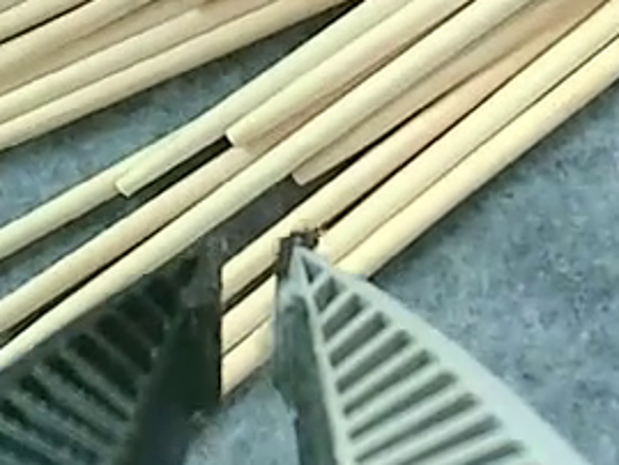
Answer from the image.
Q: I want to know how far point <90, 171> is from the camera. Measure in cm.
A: 21.7 cm
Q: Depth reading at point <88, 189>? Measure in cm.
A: 21.2 cm
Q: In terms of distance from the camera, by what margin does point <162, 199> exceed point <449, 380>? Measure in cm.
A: 10.4 cm
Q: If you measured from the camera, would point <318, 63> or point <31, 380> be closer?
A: point <31, 380>
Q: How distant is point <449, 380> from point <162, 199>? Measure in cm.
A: 11.4 cm
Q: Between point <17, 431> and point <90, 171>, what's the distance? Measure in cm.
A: 12.5 cm
